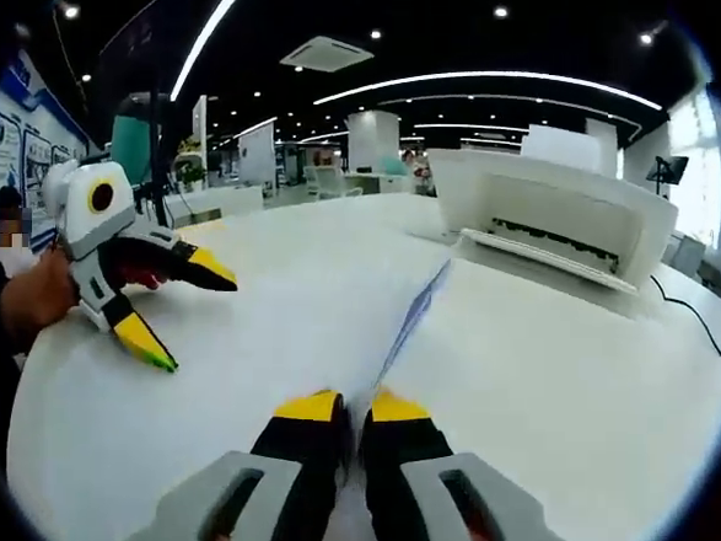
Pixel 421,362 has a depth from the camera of 14.8 cm.
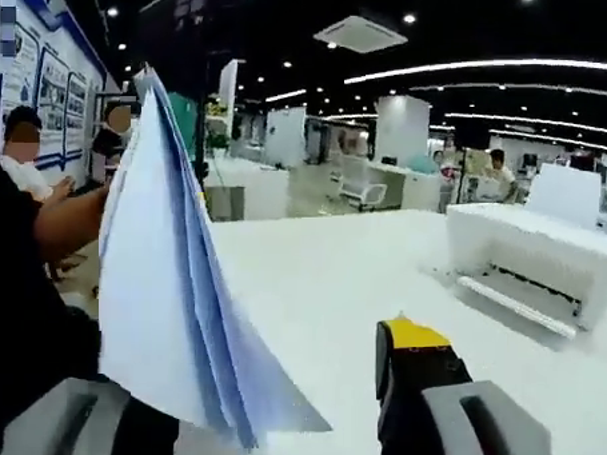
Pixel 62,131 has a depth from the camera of 227.7 cm.
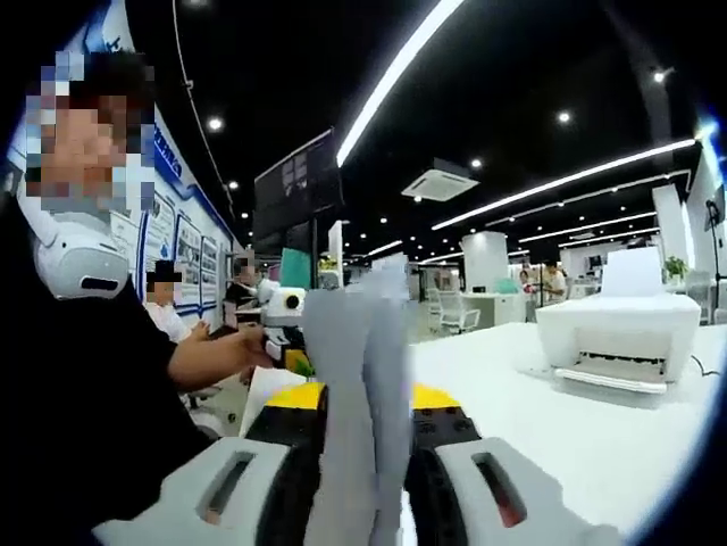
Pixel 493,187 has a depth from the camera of 381.7 cm.
